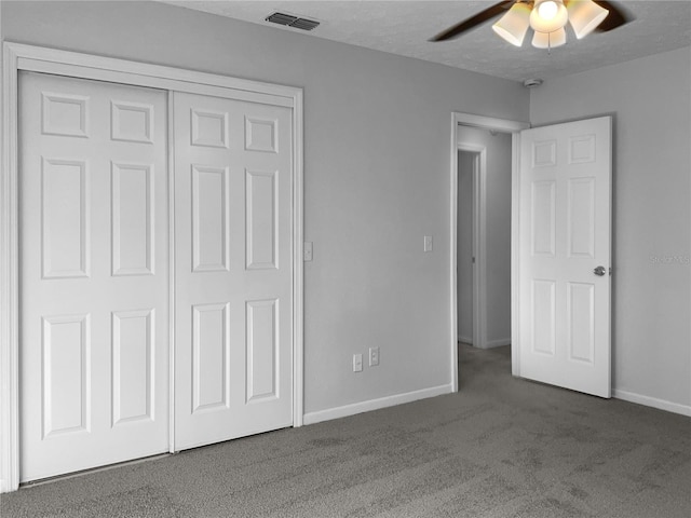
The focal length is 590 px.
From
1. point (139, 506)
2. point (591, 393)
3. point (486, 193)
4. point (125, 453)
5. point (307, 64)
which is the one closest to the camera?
point (139, 506)

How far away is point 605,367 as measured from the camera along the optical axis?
4297 mm

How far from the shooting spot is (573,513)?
2.52 m

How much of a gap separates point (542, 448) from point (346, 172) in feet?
6.70

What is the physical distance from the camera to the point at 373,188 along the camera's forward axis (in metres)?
3.98

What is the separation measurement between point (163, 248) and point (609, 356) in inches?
126

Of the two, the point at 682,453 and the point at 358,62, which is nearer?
the point at 682,453

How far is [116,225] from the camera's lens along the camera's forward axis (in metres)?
3.05

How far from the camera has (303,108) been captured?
12.0ft

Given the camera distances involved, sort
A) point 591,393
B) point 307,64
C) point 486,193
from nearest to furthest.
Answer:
point 307,64 < point 591,393 < point 486,193

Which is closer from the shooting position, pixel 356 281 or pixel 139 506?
pixel 139 506

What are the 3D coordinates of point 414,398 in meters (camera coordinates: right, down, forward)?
(0.49, 1.00, 4.23)

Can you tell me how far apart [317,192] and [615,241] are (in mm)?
2282

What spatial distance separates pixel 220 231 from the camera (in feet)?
11.1

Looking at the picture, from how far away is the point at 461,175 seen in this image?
252 inches

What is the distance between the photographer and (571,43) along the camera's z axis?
12.6 ft

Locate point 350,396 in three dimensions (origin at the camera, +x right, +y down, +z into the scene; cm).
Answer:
(3, 92, 392)

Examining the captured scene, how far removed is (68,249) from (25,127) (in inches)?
24.1

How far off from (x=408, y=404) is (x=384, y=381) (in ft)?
0.83

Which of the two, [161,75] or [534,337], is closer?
[161,75]

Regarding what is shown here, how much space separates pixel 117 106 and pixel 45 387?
1465mm

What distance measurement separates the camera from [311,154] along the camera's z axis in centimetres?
370

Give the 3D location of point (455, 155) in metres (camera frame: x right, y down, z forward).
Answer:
(0.82, -0.77, 4.39)
